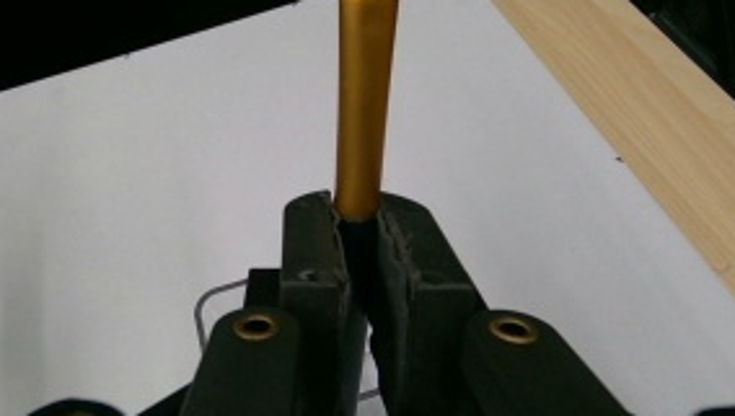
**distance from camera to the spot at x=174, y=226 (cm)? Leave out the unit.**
30.5

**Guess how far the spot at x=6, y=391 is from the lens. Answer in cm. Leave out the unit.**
25.7

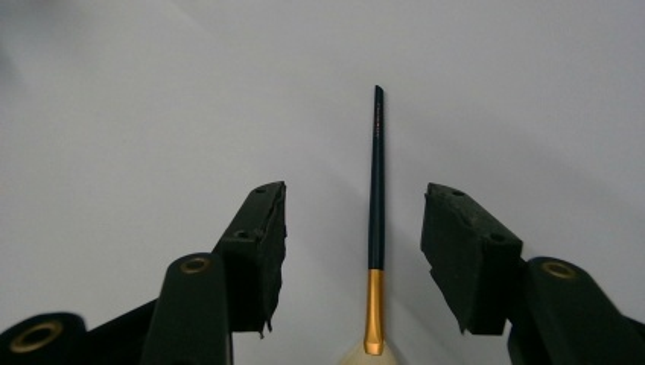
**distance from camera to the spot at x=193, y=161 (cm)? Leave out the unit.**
20.7

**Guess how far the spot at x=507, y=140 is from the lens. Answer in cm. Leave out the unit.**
17.4

